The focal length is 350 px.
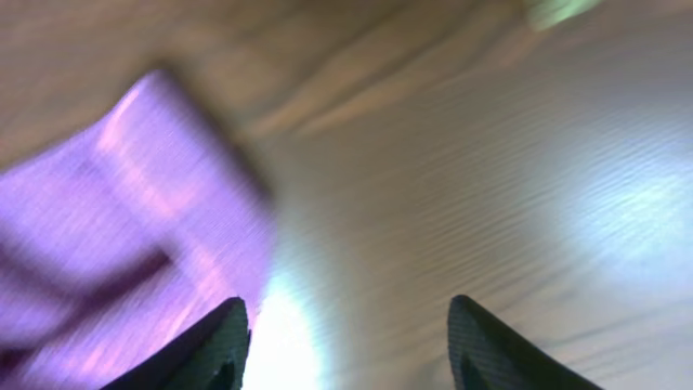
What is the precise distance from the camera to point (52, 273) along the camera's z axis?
0.183 m

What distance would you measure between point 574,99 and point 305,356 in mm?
235

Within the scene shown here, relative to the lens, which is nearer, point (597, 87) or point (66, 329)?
point (66, 329)

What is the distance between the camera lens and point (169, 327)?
0.666ft

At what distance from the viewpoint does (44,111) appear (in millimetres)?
163

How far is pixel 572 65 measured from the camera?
21.0cm

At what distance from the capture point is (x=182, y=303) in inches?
7.91

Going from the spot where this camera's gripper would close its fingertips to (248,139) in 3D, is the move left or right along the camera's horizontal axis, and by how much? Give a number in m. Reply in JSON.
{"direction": "left", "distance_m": 0.050}

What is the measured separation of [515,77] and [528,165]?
2.18 inches

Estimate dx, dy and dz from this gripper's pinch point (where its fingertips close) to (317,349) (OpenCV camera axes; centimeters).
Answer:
(-1.6, 6.6, 13.2)

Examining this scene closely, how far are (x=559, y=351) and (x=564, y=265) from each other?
7.4cm

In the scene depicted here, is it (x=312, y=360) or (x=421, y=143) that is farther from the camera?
(x=312, y=360)

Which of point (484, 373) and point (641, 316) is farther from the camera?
point (641, 316)

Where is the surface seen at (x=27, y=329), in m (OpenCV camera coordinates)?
(-0.170, 0.073, 0.187)

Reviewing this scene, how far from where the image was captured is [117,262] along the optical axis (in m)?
0.188

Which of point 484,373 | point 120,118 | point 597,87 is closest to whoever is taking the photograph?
point 484,373

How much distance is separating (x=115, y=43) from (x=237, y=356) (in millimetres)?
156

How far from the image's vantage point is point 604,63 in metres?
0.214

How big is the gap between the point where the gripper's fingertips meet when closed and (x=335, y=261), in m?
0.118

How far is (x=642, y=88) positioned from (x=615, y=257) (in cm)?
11.9

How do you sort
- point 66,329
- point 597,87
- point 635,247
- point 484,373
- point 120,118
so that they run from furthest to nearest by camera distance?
point 635,247 → point 597,87 → point 66,329 → point 120,118 → point 484,373

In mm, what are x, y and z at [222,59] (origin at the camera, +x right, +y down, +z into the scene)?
(-60, -66, 173)

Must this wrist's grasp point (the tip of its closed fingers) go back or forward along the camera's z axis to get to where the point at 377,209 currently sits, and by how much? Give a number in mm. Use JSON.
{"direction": "forward", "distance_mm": 114}

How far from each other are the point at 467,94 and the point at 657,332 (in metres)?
0.267

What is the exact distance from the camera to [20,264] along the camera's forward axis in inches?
7.03

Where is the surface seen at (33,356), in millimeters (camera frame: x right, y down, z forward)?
(-170, 90, 192)

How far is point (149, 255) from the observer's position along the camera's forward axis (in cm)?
19.0
